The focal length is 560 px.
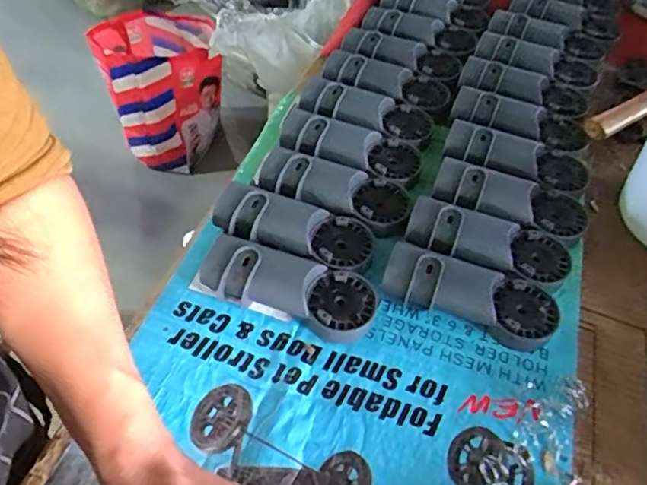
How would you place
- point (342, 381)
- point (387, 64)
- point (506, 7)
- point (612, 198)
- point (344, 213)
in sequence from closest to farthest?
point (342, 381) → point (344, 213) → point (612, 198) → point (387, 64) → point (506, 7)

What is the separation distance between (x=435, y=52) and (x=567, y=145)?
227 mm

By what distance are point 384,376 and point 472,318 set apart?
10.0 centimetres

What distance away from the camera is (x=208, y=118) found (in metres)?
1.632

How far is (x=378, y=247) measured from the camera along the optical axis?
0.576 meters

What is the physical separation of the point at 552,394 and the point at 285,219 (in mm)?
291

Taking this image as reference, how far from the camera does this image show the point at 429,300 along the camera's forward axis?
0.537 metres

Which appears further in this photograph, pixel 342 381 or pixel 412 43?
pixel 412 43

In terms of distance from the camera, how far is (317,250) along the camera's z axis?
1.821 ft

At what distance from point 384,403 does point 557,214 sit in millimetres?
285

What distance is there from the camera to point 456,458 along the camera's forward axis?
456 mm

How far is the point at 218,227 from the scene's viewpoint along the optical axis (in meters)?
0.581

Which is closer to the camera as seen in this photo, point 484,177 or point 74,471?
point 74,471

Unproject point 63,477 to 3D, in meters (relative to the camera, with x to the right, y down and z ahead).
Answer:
(-0.199, 0.180, 0.432)

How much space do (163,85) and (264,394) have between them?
1199 mm

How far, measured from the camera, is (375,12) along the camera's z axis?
831 mm

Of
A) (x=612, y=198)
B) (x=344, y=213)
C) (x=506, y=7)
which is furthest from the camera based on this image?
(x=506, y=7)

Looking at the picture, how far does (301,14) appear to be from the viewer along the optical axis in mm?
1340

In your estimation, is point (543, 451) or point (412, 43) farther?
point (412, 43)

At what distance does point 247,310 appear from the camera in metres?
0.529

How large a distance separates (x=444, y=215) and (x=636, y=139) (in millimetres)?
333

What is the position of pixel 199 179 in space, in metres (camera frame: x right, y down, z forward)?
(-0.370, -0.189, 1.677)

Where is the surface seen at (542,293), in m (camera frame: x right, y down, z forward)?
(0.206, 0.048, 0.532)
